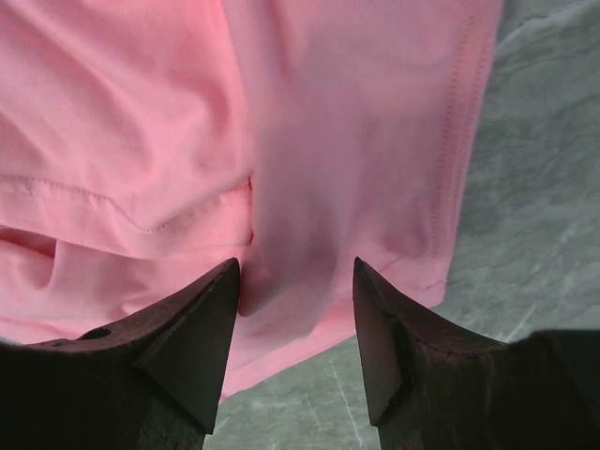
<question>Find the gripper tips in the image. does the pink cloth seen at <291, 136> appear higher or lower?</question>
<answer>higher</answer>
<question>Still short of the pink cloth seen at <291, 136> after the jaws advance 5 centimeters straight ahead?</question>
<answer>no</answer>
